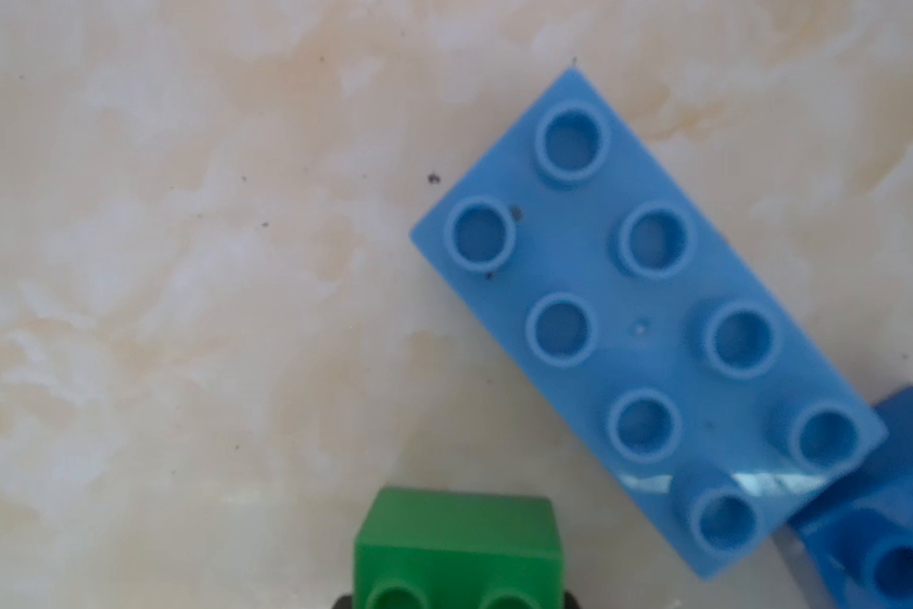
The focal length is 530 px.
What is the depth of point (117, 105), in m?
0.100
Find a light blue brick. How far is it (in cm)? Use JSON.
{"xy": [567, 239], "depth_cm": 7.3}
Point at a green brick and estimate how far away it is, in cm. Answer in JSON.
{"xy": [456, 557], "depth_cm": 7.9}
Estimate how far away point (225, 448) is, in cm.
10.4
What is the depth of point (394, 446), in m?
0.100
